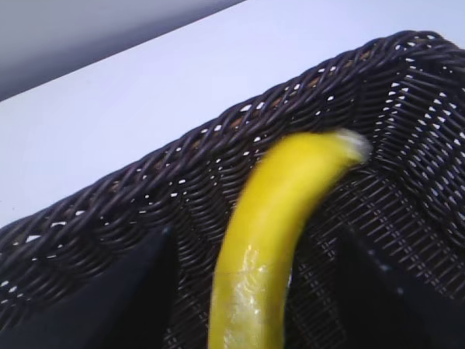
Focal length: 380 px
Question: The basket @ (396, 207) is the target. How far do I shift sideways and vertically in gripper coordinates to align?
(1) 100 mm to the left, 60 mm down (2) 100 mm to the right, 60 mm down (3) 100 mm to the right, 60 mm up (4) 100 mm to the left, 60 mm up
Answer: (2)

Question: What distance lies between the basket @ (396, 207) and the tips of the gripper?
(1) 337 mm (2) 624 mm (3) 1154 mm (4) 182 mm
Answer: (4)

